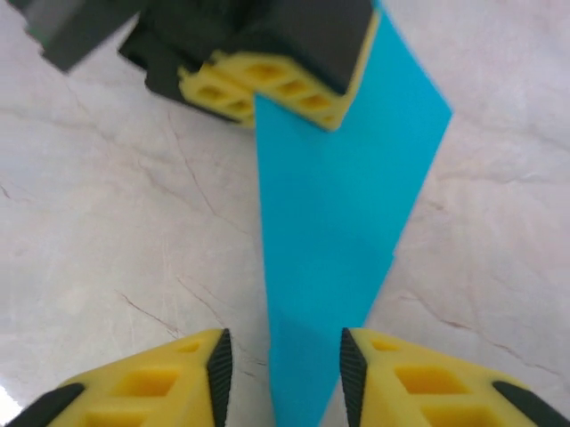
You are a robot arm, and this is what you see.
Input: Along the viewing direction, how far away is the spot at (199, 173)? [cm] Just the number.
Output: 16.2
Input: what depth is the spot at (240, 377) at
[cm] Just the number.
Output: 13.0
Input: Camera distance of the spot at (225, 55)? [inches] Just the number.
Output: 3.5
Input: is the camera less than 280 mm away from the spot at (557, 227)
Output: yes
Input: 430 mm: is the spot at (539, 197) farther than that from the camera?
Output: no
